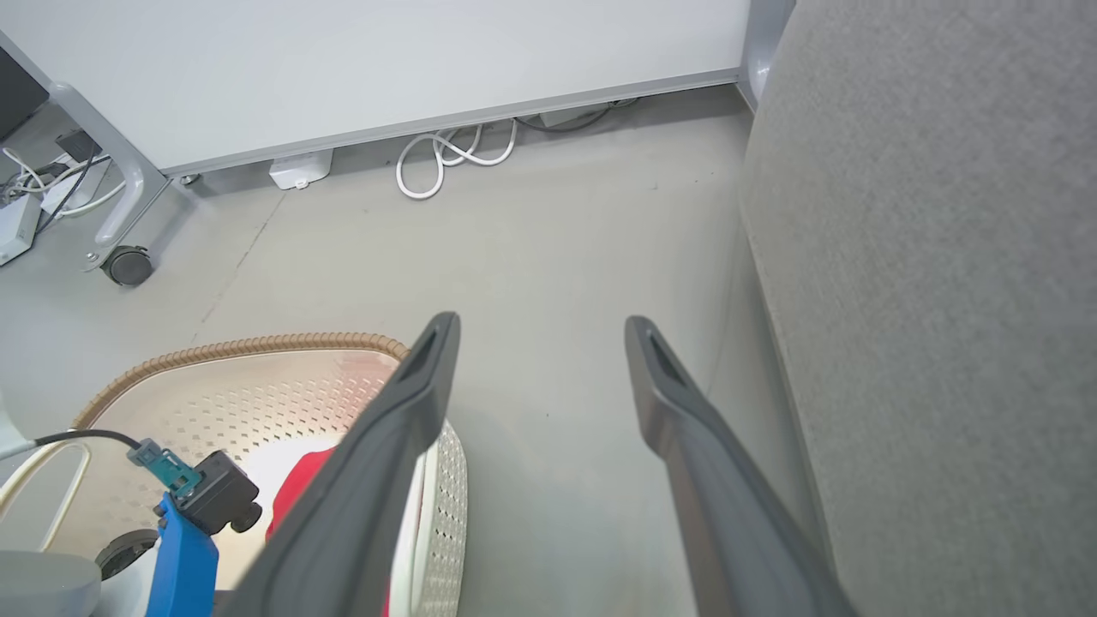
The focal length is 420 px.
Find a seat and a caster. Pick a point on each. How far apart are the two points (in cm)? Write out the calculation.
Seat: pixel (943, 301), depth ~ 13.2 cm
Caster: pixel (127, 263), depth ~ 61.4 cm
Difference in the image plane ~ 77.6 cm
Depth difference = 61.4 - 13.2 = 48.2 cm
Straight-line distance = sqrt(difference in the image plane**2 + depth difference**2) = sqrt(77.6**2 + 48.2**2) = 91.4 cm
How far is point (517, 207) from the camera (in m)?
0.581
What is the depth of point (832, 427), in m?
0.206
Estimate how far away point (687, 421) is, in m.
0.072
